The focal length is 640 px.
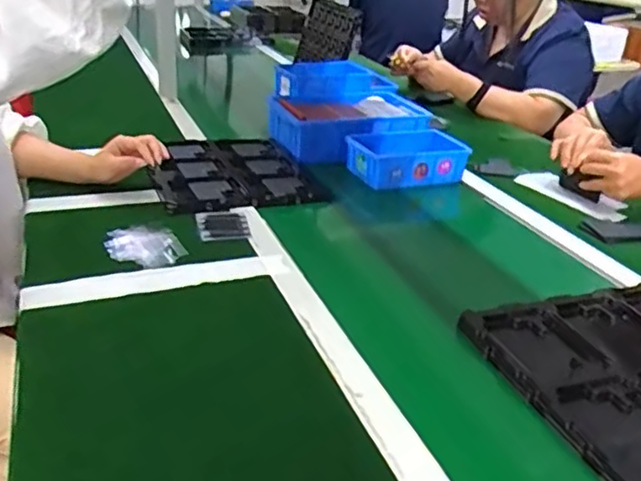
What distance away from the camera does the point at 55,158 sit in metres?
1.046

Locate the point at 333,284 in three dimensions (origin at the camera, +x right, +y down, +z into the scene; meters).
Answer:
(0.022, 0.073, 1.057)

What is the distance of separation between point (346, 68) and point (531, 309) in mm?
855

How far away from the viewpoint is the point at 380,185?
3.722 ft

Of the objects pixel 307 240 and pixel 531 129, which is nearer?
pixel 307 240

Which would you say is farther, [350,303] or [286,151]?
[286,151]

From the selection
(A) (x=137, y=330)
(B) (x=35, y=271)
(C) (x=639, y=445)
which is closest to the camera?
(C) (x=639, y=445)

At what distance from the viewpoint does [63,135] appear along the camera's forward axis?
1270 millimetres

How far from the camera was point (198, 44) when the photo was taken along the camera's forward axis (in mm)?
2164

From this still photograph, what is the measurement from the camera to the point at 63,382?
0.624 m

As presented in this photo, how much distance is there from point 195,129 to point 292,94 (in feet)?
1.065

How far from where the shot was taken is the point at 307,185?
108.1 centimetres

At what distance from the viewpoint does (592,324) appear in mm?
774

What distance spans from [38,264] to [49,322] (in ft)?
0.996

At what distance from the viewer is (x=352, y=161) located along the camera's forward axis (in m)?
1.201

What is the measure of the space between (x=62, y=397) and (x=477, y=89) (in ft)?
4.325

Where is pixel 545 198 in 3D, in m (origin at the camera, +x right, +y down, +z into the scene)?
(0.403, -0.076, 1.162)

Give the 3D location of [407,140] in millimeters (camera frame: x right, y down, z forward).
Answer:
(166, -193, 1236)

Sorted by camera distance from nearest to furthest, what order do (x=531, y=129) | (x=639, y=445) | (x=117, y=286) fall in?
1. (x=639, y=445)
2. (x=117, y=286)
3. (x=531, y=129)

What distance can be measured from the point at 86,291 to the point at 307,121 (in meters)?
0.570

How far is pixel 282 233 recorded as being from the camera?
1.049 m

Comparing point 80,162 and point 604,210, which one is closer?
point 80,162

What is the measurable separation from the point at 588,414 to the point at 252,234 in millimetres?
487
